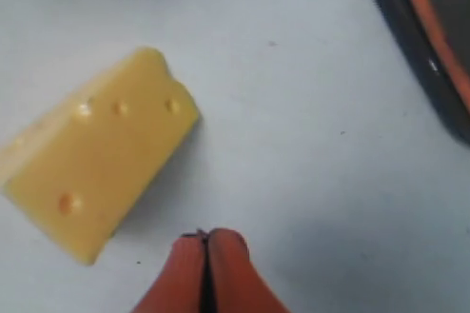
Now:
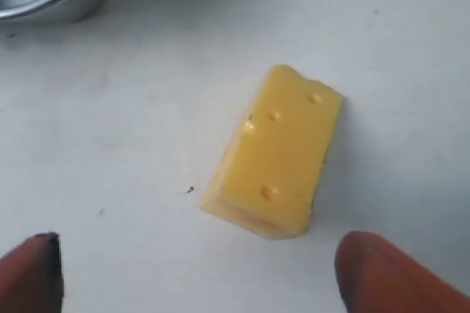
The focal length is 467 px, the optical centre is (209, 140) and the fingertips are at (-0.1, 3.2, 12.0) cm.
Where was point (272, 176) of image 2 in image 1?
[83, 183]
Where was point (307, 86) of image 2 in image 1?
[170, 87]
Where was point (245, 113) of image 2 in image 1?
[86, 90]
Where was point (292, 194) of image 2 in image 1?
[95, 214]
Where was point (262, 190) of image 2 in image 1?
[62, 198]
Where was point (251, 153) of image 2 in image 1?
[71, 145]
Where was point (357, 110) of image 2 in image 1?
[206, 135]
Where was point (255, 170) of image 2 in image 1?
[65, 169]
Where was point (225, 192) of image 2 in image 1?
[10, 188]
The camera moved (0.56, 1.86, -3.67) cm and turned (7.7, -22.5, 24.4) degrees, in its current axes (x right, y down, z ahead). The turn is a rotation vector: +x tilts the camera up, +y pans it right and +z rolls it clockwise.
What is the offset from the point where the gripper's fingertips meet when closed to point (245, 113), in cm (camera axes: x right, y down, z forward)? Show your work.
Same point in image 1: (86, 90)
Lens distortion: small
Without the rotation = (86, 90) rotated by (-7.7, 22.5, -24.4) degrees = (271, 168)
Parallax in y = 168 - 113 = 55 px
Pixels from centre = 168 - 140 = 28 px
Depth = (focal length * move down - pixels from centre * move ahead) / parallax = (467 * 1.86 - 28 * (-3.67)) / 55 = (868.62 - (-102.76)) / 55 = 971.38 / 55 = 17.7 cm
Right of the camera = (x - centre x) * depth / focal length = (245 - 209) * 17.7 / 467 = 1.4 cm
Down from the camera = (y - centre y) * depth / focal length = (113 - 140) * 17.7 / 467 = -1.0 cm
Offset = (right, down, depth) - fingertips = (1.4, -1.0, 17.7) - (-0.1, 3.2, 12.0) = (1.5, -4.2, 5.7) cm
Between the fingers? no
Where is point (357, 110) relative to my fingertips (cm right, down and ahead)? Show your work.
Same point in image 1: (206, 135)
Lens distortion: small
Without the rotation = (206, 135) rotated by (-7.7, 22.5, -24.4) degrees = (406, 160)
Parallax in y = 160 - 110 = 50 px
Pixels from centre = 160 - 140 = 20 px
Depth = (focal length * move down - pixels from centre * move ahead) / parallax = (467 * 1.86 - 20 * (-3.67)) / 50 = (868.62 - (-73.4)) / 50 = 942.02 / 50 = 18.8 cm
Right of the camera = (x - centre x) * depth / focal length = (357 - 209) * 18.8 / 467 = 6.0 cm
Down from the camera = (y - centre y) * depth / focal length = (110 - 140) * 18.8 / 467 = -1.2 cm
Offset = (right, down, depth) - fingertips = (6.0, -1.2, 18.8) - (-0.1, 3.2, 12.0) = (6.1, -4.4, 6.8) cm
Between the fingers? no
